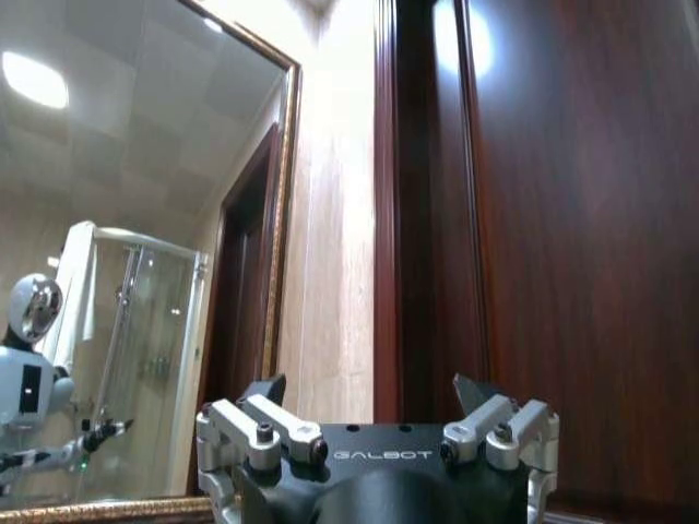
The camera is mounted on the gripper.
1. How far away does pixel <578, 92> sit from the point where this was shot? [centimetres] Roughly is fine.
67
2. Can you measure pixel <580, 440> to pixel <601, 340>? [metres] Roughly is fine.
0.12
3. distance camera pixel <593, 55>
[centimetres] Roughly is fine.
66
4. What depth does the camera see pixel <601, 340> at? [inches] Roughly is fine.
22
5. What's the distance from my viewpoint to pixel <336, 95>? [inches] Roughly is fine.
51
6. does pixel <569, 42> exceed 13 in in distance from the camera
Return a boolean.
True
